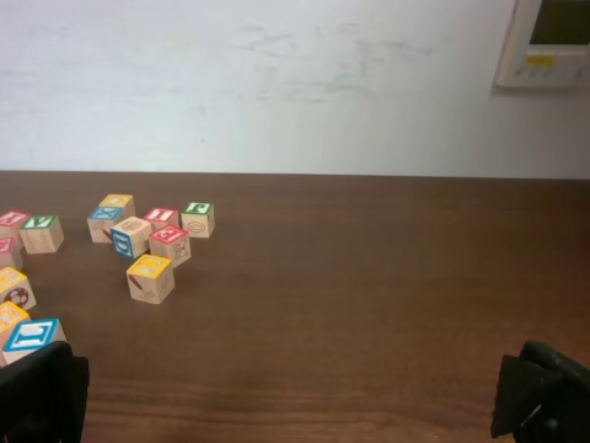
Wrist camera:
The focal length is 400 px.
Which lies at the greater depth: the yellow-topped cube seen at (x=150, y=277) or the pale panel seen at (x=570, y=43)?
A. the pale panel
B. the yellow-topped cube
A. the pale panel
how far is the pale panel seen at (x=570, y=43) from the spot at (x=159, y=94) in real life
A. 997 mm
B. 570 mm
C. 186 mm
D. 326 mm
B. 570 mm
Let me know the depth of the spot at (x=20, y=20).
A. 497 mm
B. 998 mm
A. 497 mm
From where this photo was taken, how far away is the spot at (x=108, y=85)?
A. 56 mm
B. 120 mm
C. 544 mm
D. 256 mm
C. 544 mm
